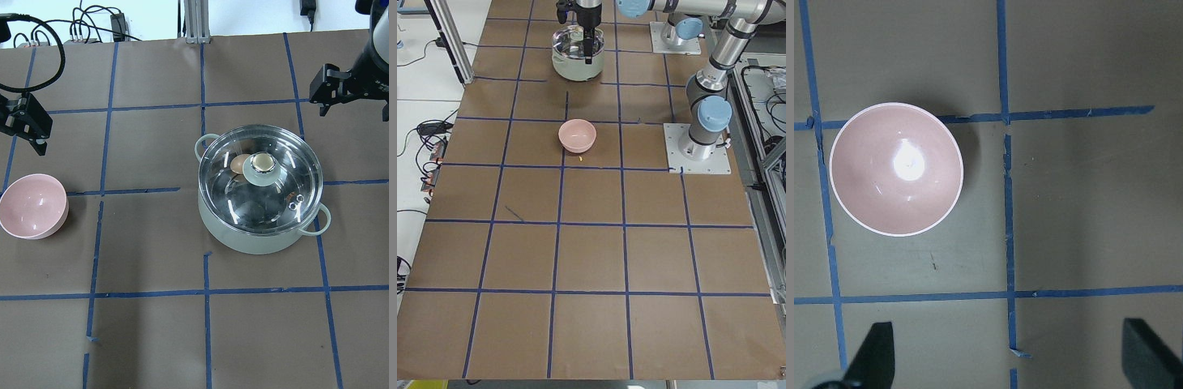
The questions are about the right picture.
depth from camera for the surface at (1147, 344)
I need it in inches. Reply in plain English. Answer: From the lens, the surface at (1147, 344) is about 5.0 in away.
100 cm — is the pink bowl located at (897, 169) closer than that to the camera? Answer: Yes.
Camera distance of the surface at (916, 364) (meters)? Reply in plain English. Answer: From where the picture was taken, the surface at (916, 364) is about 0.531 m away.
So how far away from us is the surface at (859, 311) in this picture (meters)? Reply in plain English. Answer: The surface at (859, 311) sits 0.516 m from the camera.
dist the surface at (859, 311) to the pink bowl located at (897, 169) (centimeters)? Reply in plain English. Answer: A string stretched from the surface at (859, 311) to the pink bowl located at (897, 169) would measure 20.7 cm.
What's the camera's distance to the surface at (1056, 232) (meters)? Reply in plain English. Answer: The surface at (1056, 232) is at a depth of 0.498 m.
